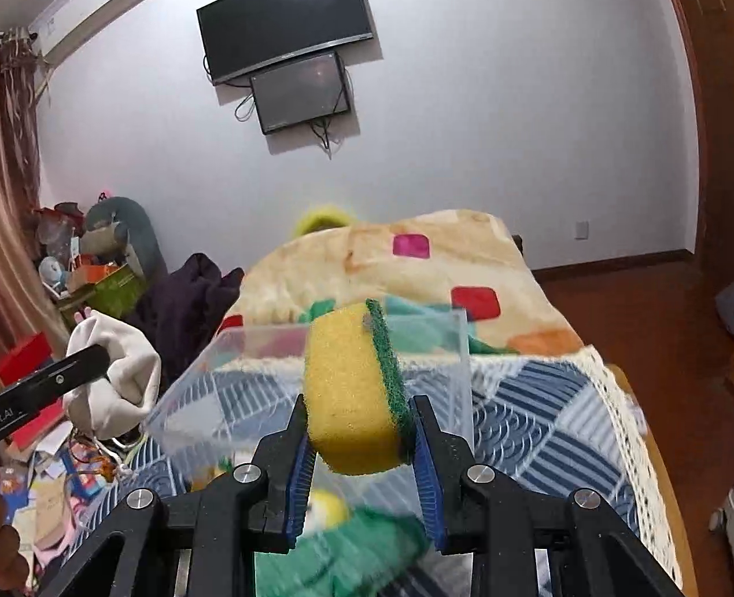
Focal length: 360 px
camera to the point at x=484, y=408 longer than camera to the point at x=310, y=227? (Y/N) N.
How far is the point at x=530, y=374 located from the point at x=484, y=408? 0.06 metres.
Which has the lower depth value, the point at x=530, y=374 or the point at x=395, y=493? The point at x=395, y=493.
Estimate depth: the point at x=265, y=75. 1.25 metres.
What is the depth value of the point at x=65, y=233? 1.42 metres.
